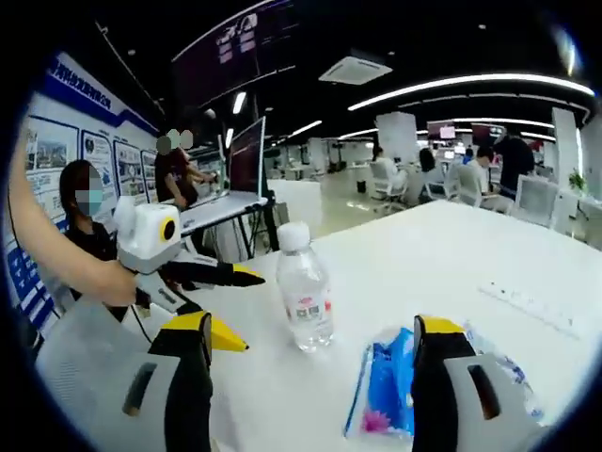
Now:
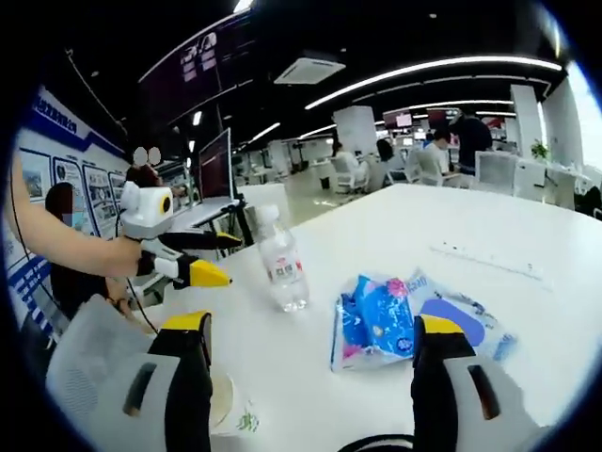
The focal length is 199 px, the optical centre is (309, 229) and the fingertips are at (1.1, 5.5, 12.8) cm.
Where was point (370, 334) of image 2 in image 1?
[400, 403]
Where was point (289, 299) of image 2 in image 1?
[309, 341]
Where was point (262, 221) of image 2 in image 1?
[288, 247]
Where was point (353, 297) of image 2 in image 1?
[388, 348]
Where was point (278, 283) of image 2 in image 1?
[299, 325]
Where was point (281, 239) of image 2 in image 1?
[309, 273]
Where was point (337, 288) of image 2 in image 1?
[370, 336]
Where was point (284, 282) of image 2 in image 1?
[306, 324]
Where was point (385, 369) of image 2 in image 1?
[408, 442]
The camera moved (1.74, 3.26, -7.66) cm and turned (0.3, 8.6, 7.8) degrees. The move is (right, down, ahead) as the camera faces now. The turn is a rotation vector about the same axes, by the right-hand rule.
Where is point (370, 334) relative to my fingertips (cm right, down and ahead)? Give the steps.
In image 1: (400, 403)
Lens distortion: too large to triangulate
Estimated depth ≈ 19.2 cm
Right of the camera ≈ 6.7 cm
Down from the camera ≈ 11.7 cm
From the fingertips = (right, down, depth) - fingertips = (6.7, 11.7, 19.2) - (1.1, 5.5, 12.8) = (5.6, 6.2, 6.4) cm
Is that point where the fingertips would close? no
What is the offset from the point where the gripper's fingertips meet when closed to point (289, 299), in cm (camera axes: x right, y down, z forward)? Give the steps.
In image 1: (309, 341)
Lens distortion: too large to triangulate
Estimated depth ≈ 30.2 cm
Right of the camera ≈ -3.2 cm
Down from the camera ≈ 11.2 cm
From the fingertips = (right, down, depth) - fingertips = (-3.2, 11.2, 30.2) - (1.1, 5.5, 12.8) = (-4.3, 5.7, 17.4) cm
Is that point where the fingertips would close? no
